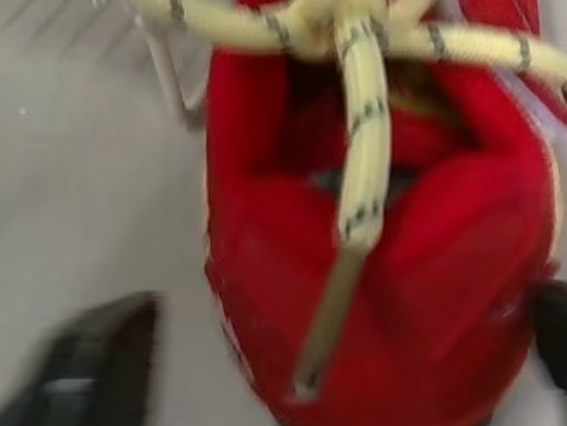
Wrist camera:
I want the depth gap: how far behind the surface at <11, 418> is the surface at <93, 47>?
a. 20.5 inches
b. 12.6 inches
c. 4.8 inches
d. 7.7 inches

c.

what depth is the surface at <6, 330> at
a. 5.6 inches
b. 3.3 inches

a.

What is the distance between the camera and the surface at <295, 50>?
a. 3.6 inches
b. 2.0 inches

a.

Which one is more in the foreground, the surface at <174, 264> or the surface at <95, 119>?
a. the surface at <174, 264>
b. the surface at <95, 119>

a.

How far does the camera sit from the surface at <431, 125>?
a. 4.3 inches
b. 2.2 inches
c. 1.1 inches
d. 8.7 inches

a.

